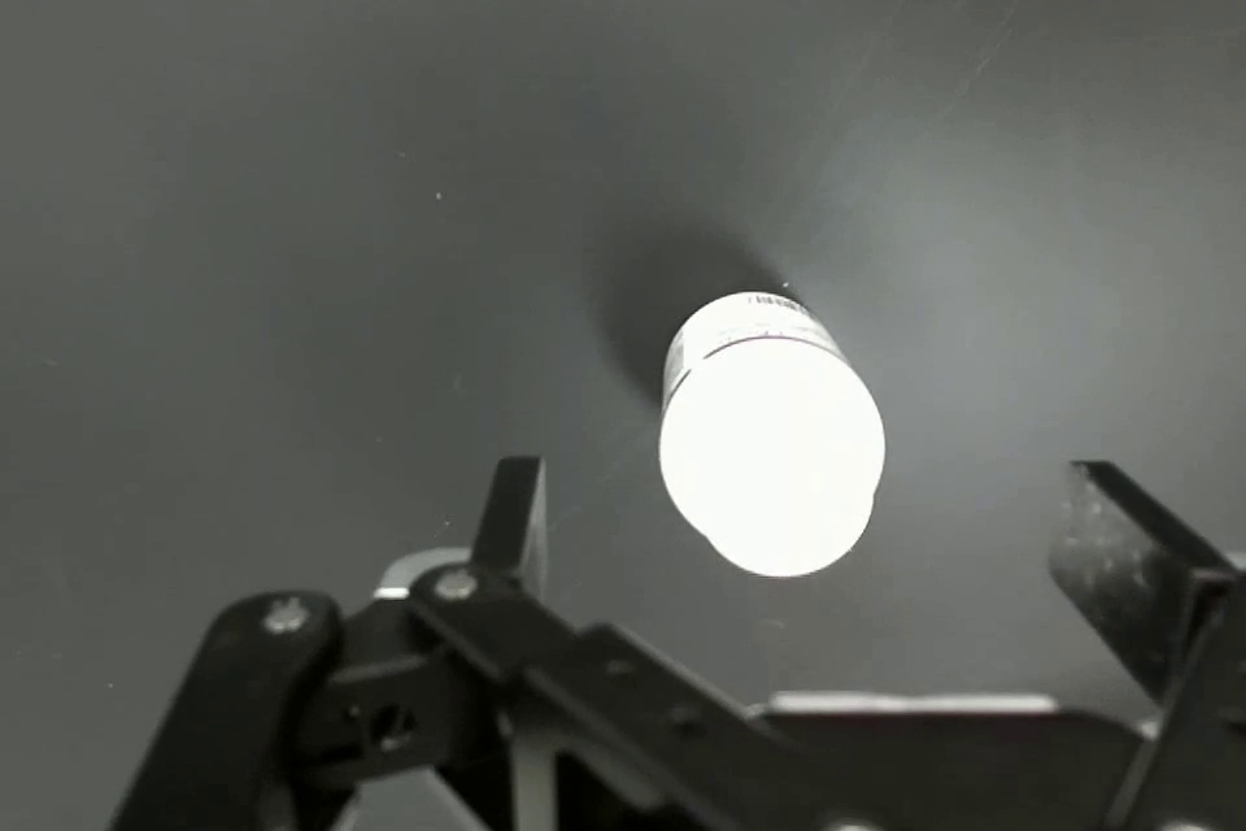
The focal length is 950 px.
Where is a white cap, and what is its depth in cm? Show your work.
Location: (770, 446)
Edges: (747, 570), (792, 337)
Span in the image = sqrt((792 - 747)**2 + (570 - 337)**2) = 237 px
Physical span ~ 5.3 cm
Distance = focal length * physical span / span in the image = 950 * 5.3 / 237 = 21.2 cm
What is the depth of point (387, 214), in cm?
30.2
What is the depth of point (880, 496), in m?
0.321
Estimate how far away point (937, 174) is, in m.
0.290
